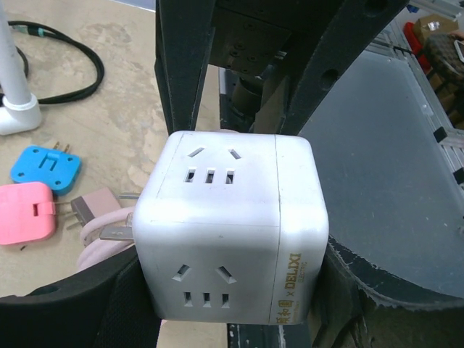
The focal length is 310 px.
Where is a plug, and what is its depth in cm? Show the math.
Pixel: (230, 201)
Edge pixels: (132, 223), (327, 232)
Span in pixels = √((327 − 132)² + (232 − 223)²) = 195 px
Actual span ≈ 5.6 cm
Depth = focal length × actual span ÷ span in pixels = 310 × 5.6 ÷ 195 = 8.9 cm
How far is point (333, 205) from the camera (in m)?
0.511
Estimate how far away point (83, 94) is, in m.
0.459
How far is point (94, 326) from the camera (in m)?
0.072
